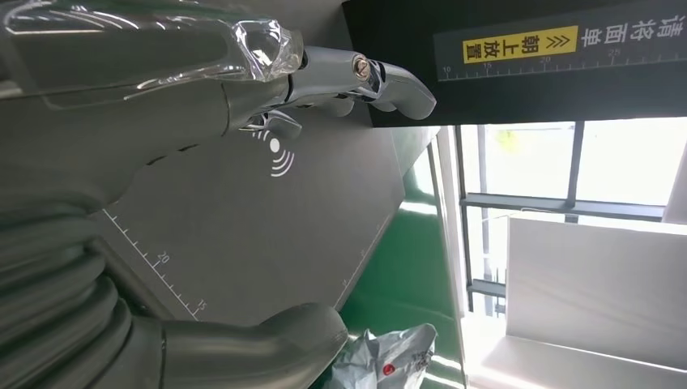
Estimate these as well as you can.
<question>In this photo, does point (181, 160) lie less than 0.53 m from the point the shot was taken from?</question>
<answer>Yes.</answer>
